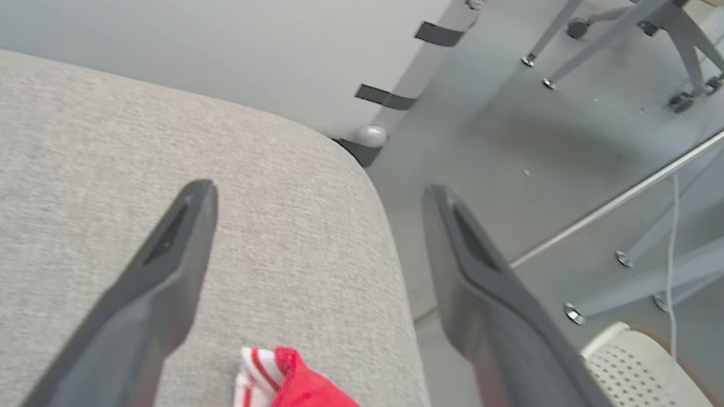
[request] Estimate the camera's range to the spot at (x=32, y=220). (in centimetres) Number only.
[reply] 24
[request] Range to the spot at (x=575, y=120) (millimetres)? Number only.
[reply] 1357
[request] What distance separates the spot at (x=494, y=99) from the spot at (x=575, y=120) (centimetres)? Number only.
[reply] 23
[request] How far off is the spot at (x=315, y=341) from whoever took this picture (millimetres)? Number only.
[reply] 284
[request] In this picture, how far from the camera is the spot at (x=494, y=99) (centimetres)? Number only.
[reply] 128
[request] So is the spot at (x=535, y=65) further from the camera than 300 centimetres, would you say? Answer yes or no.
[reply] no
